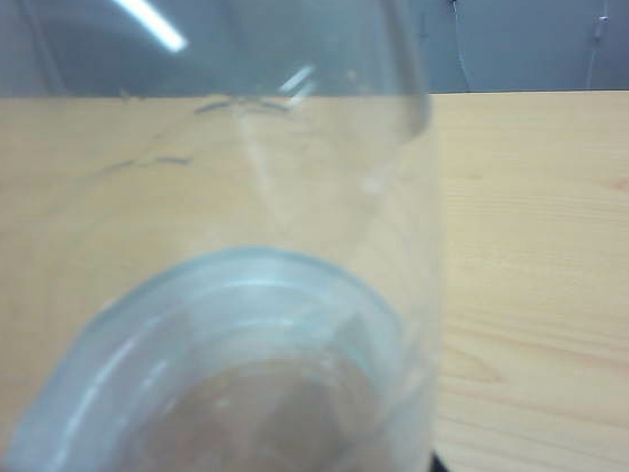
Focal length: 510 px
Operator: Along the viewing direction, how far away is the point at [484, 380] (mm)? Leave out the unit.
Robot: 226
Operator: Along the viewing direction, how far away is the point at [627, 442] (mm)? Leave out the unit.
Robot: 194
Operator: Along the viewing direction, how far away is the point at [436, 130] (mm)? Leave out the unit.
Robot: 465
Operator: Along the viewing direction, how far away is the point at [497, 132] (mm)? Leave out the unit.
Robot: 442
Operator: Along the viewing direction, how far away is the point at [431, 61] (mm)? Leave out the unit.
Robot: 1680
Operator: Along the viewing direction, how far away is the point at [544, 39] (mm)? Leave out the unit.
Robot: 1517
